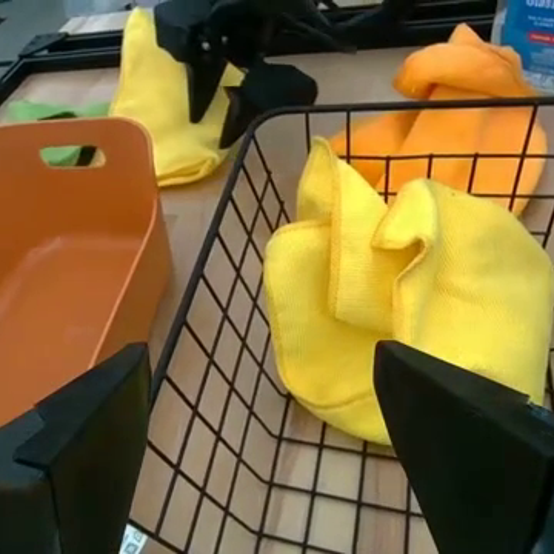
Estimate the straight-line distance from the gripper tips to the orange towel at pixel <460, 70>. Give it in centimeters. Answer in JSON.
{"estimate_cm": 39.6}
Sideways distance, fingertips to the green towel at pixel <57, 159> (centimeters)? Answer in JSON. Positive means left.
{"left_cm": 14.6}
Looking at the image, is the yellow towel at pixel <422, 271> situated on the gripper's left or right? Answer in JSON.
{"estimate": "right"}
